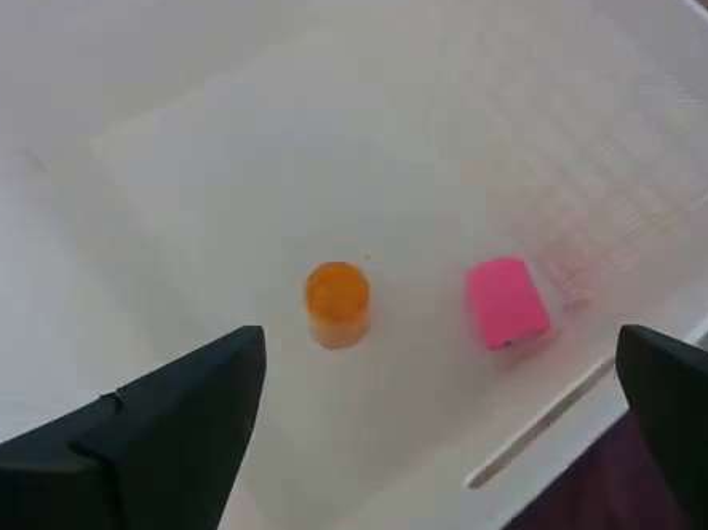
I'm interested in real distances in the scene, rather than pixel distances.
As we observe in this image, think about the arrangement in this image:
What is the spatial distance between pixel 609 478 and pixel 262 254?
0.27 m

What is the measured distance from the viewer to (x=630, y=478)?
0.921ft

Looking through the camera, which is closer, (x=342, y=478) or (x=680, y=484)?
(x=680, y=484)

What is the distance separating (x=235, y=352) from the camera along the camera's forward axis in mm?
93

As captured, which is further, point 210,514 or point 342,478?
point 342,478

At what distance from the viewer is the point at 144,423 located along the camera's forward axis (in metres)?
0.07

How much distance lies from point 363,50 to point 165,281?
25.4 cm

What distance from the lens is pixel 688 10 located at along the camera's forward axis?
211 millimetres

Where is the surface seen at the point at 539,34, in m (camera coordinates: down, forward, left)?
(-0.133, 0.288, -0.107)

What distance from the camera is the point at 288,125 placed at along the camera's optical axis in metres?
0.43

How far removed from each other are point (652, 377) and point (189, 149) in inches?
15.65

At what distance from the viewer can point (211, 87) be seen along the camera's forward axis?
17.53 inches

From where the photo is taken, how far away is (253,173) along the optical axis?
0.42 metres

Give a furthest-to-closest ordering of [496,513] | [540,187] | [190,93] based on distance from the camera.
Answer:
[190,93], [540,187], [496,513]

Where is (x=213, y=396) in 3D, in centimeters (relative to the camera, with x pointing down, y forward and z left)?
(2.1, 8.4, 2.2)

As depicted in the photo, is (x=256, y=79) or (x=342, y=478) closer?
(x=342, y=478)

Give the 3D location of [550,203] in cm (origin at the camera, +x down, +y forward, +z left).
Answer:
(-4.2, 34.0, -13.3)

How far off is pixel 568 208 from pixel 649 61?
0.360ft

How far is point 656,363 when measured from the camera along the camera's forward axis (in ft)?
0.29

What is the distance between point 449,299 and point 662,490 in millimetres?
178

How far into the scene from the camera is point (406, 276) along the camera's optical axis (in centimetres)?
38.3

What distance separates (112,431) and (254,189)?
35.7 centimetres

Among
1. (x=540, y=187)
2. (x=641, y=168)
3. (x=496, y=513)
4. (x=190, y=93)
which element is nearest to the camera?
(x=496, y=513)
